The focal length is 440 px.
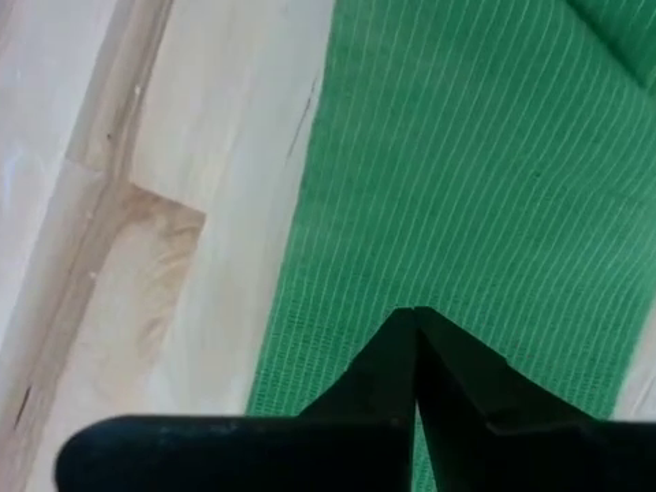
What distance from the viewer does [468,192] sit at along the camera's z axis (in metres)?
0.10

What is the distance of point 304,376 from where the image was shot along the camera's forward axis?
11.4 cm

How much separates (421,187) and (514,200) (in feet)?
0.07

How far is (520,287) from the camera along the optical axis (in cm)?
10.4

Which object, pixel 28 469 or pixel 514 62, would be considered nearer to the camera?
pixel 514 62

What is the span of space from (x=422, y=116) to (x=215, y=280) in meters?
0.07

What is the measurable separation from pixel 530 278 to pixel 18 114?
0.13 metres

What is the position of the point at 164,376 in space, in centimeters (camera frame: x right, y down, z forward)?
(-4.4, 3.5, 12.1)

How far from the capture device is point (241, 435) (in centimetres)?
3.5

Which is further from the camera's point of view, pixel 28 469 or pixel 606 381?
pixel 28 469

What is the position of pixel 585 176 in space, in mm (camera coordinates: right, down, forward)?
(60, -16, 100)

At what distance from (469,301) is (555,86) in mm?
53

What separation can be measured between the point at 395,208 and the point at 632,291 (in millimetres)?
62

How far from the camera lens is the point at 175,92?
0.11 m

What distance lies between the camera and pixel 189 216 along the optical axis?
11.5 cm

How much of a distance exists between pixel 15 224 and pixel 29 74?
3.8cm

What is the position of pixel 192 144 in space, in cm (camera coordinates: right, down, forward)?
(-3.4, -2.5, 11.3)

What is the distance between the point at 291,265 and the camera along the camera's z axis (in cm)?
11.2

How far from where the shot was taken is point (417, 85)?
0.331 feet

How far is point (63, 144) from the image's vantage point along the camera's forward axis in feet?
0.38
